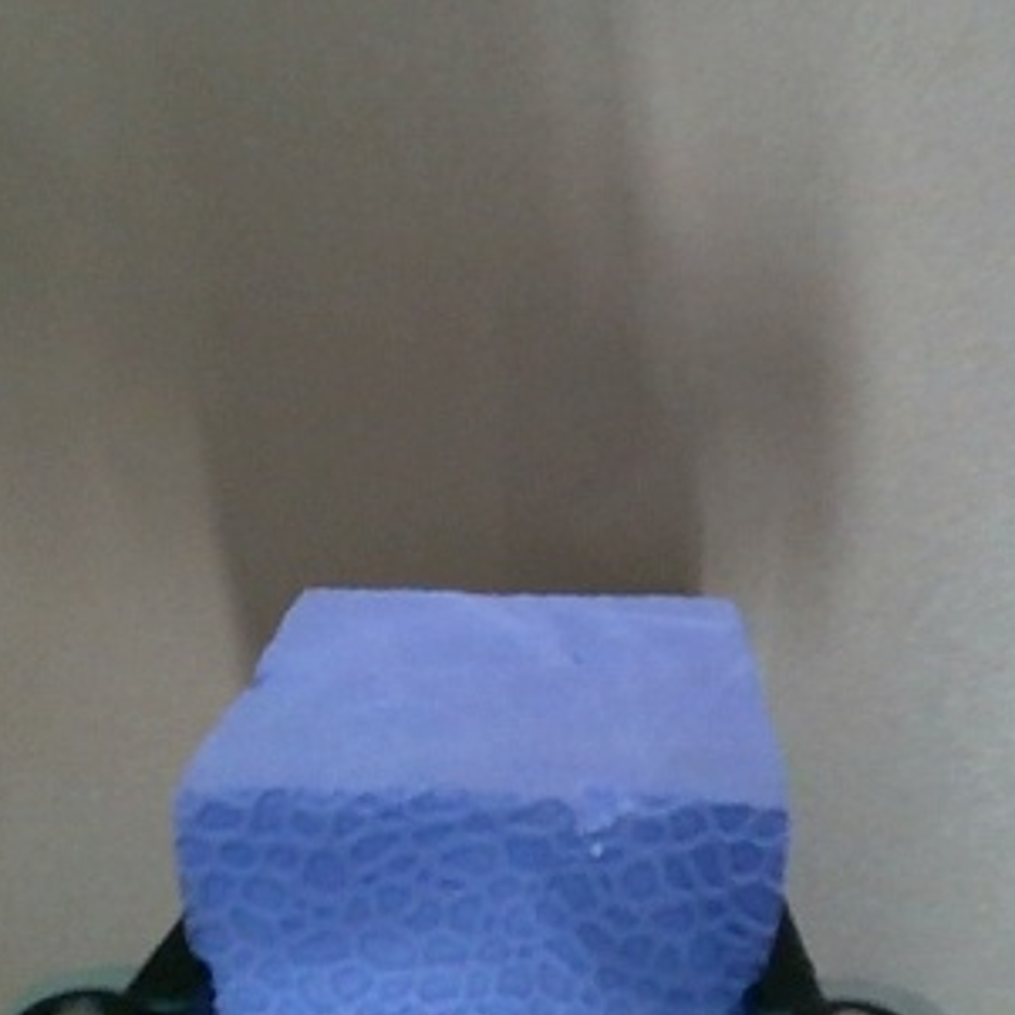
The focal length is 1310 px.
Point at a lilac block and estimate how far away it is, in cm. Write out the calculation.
Location: (480, 824)
Edge pixels: (187, 922), (777, 922)
Apparent span = 777 - 187 = 590 px
Real span ≈ 5.5 cm
Distance from the camera = focal length × real span / apparent span = 1310 × 5.5 / 590 = 12.2 cm
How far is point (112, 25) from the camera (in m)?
0.185
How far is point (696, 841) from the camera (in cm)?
12.0
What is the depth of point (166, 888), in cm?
21.6
